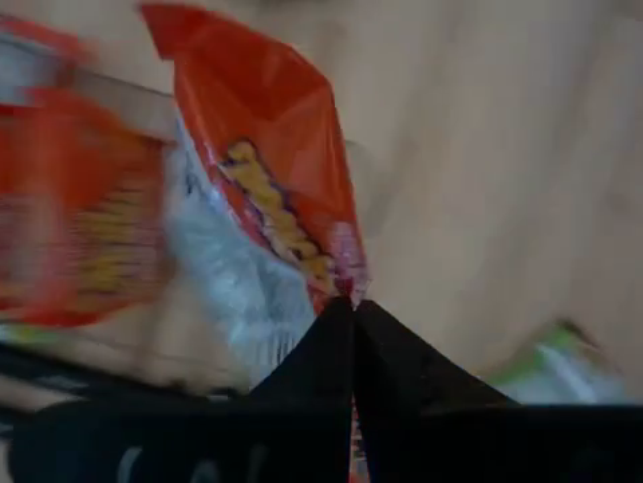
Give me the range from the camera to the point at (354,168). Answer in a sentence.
Looking through the camera, the point at (354,168) is about 36.1 cm away.
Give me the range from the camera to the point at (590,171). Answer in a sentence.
Looking through the camera, the point at (590,171) is about 37.0 cm away.
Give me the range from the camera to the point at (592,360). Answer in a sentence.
Looking through the camera, the point at (592,360) is about 36.1 cm away.
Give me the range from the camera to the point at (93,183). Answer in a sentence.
Looking through the camera, the point at (93,183) is about 25.7 cm away.
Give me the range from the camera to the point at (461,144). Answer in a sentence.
Looking through the camera, the point at (461,144) is about 36.2 cm away.
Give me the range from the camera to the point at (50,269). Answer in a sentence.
Looking through the camera, the point at (50,269) is about 26.1 cm away.
